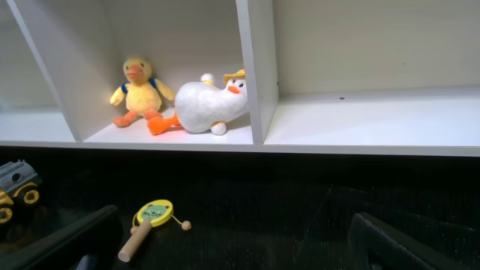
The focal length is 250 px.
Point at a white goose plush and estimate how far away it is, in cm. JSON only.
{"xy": [208, 106], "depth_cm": 34.7}
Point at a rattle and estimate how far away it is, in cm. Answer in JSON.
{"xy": [154, 214], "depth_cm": 34.3}
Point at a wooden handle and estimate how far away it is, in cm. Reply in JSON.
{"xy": [127, 251], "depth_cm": 28.8}
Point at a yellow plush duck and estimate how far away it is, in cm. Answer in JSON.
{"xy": [139, 89], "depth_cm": 45.7}
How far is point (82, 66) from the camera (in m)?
0.416
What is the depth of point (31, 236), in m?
0.362
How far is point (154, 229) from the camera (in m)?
0.337
